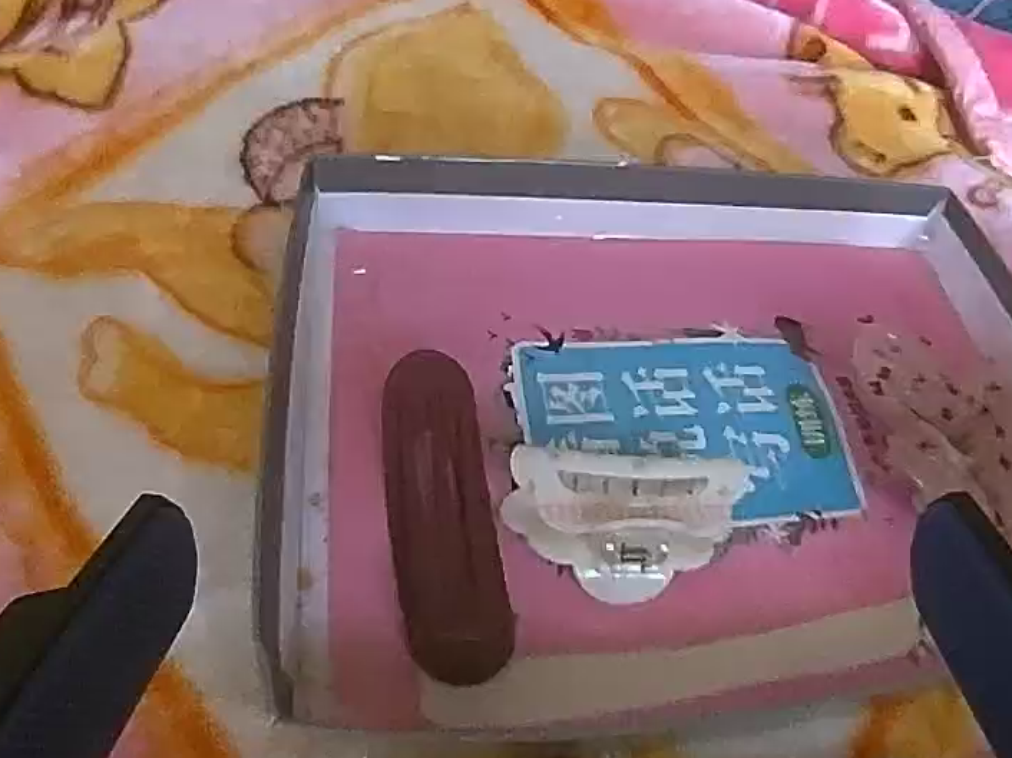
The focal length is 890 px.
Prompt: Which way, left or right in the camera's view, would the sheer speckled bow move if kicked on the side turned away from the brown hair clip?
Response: left

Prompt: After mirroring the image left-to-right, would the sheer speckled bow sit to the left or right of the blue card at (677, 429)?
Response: left

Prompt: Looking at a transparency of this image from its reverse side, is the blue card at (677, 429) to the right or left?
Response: left

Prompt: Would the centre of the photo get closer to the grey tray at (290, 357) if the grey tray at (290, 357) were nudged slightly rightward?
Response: yes

